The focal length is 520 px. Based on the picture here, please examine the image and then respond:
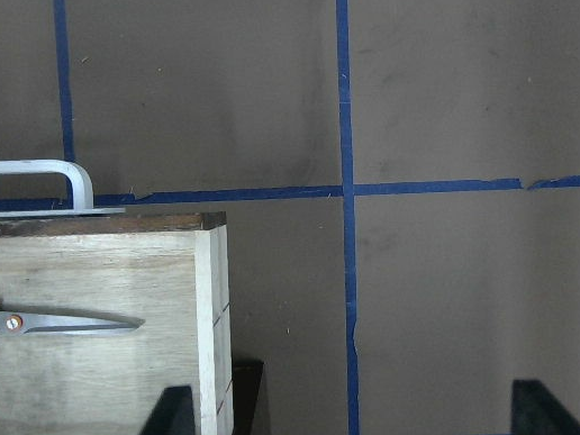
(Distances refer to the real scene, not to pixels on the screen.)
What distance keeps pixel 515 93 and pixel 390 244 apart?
17.2cm

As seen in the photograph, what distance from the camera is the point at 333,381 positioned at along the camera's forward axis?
19.13 inches

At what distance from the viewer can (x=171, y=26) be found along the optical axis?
0.451 metres

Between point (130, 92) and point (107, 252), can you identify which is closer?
point (107, 252)

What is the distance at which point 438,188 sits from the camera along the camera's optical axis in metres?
0.461

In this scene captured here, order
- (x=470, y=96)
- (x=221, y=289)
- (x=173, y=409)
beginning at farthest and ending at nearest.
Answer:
(x=470, y=96) → (x=221, y=289) → (x=173, y=409)

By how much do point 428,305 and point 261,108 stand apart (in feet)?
0.764

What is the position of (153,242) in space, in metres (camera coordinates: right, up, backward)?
(-0.082, -0.015, -0.319)

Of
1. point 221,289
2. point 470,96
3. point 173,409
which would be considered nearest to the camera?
point 173,409

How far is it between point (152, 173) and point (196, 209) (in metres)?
0.050

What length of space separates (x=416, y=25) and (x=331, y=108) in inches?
4.03

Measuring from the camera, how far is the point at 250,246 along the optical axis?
18.62 inches

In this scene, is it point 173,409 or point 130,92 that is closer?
point 173,409

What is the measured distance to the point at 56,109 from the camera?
0.464 meters

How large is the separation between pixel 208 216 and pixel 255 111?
0.180 metres

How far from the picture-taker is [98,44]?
45.5cm

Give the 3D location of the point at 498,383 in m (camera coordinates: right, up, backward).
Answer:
(0.193, -0.154, -0.481)

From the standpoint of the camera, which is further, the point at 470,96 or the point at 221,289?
the point at 470,96

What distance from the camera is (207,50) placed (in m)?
0.453

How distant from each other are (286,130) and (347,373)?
22.9cm

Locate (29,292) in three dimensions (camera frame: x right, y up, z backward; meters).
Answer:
(-0.175, -0.051, -0.359)

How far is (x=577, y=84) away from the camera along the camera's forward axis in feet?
1.461

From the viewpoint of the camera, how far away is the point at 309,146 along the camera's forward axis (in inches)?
18.12
